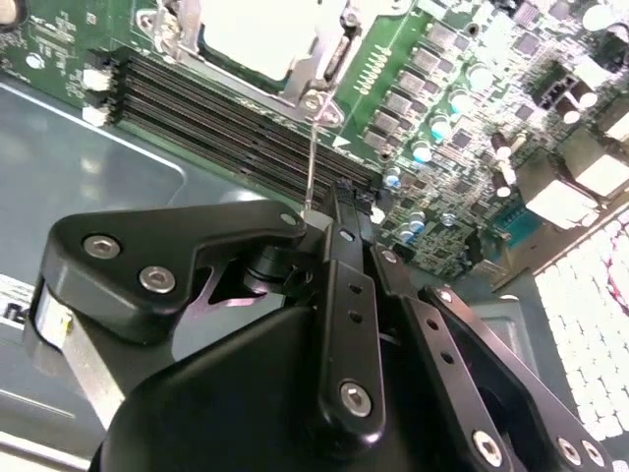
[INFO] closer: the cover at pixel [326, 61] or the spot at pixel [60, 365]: The spot at pixel [60, 365].
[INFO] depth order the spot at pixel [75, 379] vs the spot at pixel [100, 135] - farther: The spot at pixel [100, 135].
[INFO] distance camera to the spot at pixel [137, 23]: 17.4 centimetres.
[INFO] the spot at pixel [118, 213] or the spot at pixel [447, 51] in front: The spot at pixel [118, 213].
